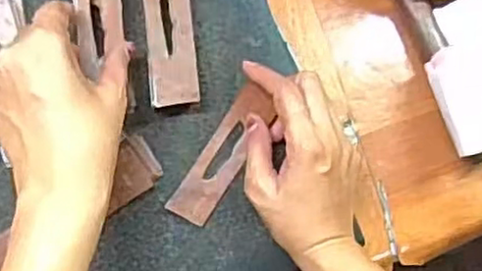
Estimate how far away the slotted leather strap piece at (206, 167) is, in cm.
50.0
